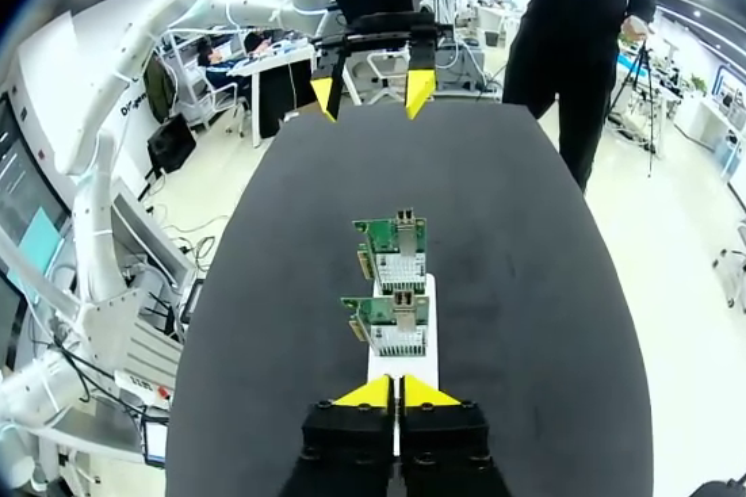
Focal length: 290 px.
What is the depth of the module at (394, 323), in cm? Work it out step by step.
True size ~ 6.6 cm
Edge pixels: (349, 323), (427, 323)
Apparent size = 427 - 349 = 78 px
Distance = focal length * true size / apparent size = 290 * 6.6 / 78 = 24.5 cm
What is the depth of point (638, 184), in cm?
157.8
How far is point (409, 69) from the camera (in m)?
0.183
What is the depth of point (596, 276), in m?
0.355
